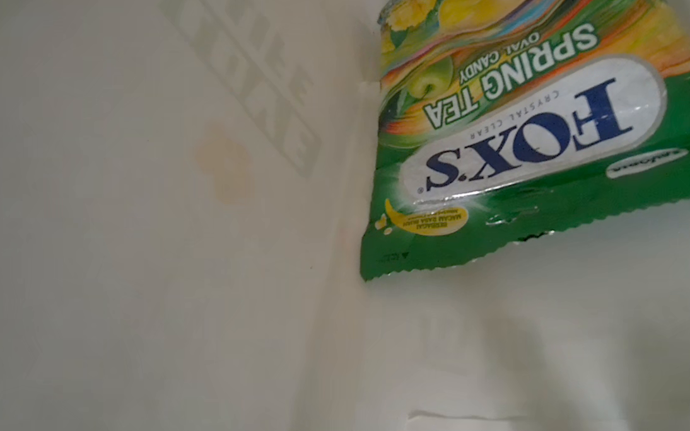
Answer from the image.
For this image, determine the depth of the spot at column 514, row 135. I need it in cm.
17.8 cm

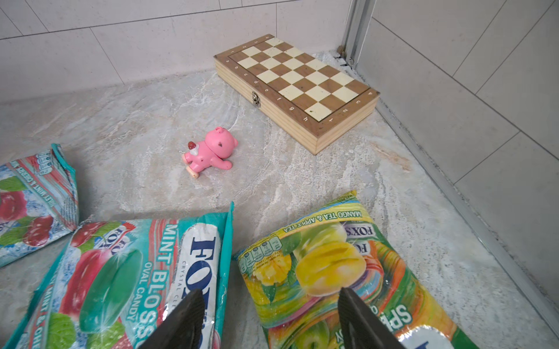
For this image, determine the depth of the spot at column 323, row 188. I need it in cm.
22.1 cm

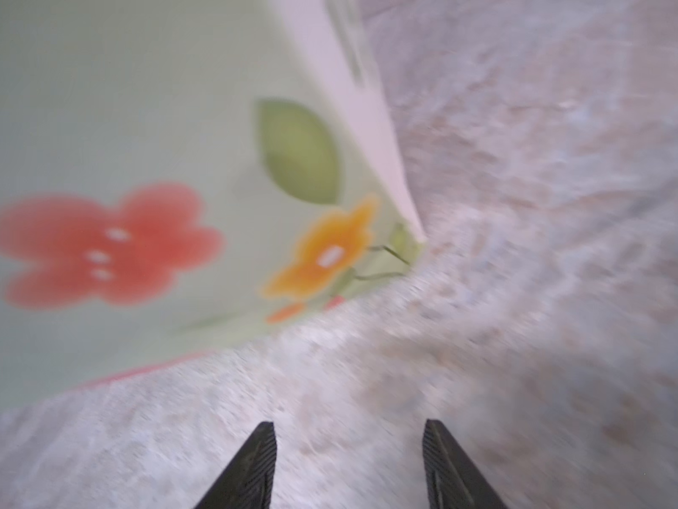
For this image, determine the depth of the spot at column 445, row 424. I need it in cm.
11.8 cm

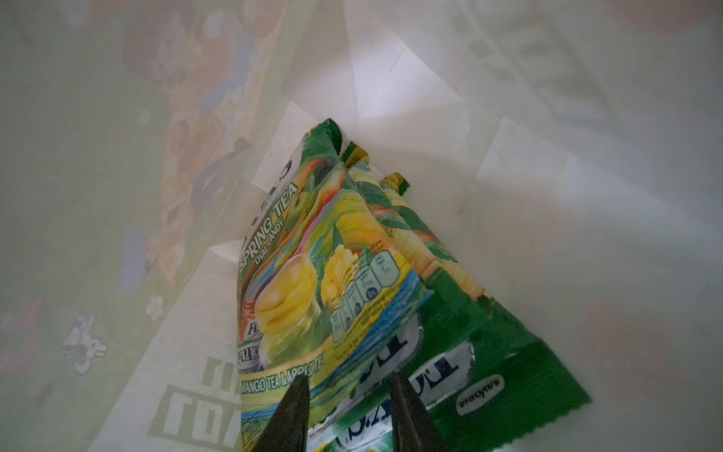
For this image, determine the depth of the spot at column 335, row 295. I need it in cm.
10.9 cm

